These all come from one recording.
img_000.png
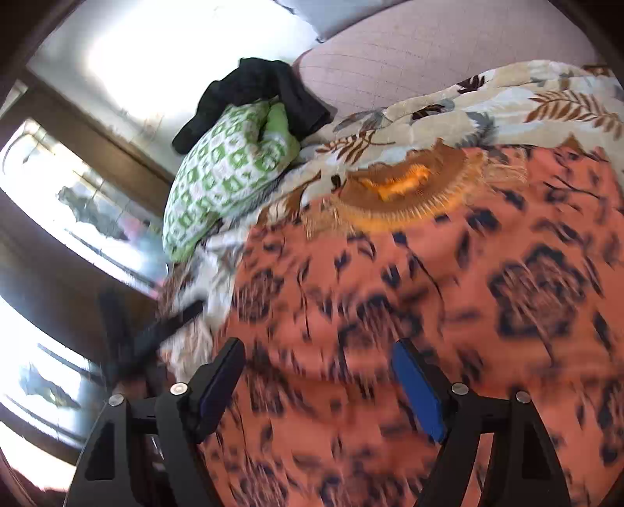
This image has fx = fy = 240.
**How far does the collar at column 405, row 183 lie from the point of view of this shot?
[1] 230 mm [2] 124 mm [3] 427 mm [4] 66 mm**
[1] 230 mm

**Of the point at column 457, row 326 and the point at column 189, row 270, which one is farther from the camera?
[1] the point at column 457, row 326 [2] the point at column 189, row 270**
[2] the point at column 189, row 270

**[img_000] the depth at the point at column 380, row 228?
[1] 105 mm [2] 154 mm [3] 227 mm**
[3] 227 mm

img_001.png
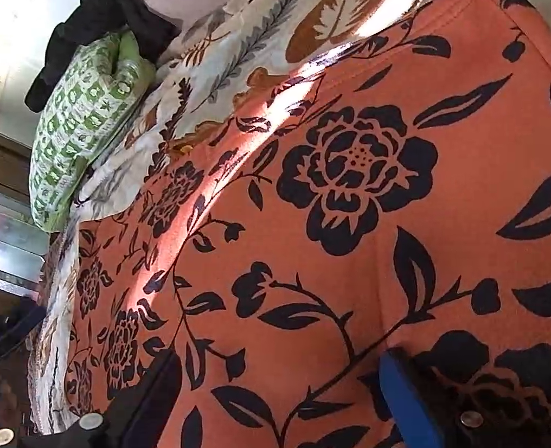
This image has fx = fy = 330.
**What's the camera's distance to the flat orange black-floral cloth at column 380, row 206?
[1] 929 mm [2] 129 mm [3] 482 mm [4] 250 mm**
[2] 129 mm

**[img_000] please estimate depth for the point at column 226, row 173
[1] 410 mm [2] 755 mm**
[1] 410 mm

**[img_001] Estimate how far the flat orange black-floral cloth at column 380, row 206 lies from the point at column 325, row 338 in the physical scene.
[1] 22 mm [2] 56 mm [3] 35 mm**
[2] 56 mm

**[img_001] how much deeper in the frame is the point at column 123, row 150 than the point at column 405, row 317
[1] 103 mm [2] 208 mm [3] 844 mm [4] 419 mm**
[4] 419 mm

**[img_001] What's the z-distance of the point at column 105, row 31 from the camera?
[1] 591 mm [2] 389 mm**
[1] 591 mm

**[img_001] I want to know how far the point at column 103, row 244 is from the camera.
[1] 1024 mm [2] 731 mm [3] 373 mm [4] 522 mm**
[3] 373 mm

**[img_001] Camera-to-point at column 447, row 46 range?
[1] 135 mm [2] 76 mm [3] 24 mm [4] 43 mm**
[1] 135 mm

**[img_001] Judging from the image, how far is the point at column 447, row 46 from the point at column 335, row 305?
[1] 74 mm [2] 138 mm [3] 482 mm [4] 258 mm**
[2] 138 mm

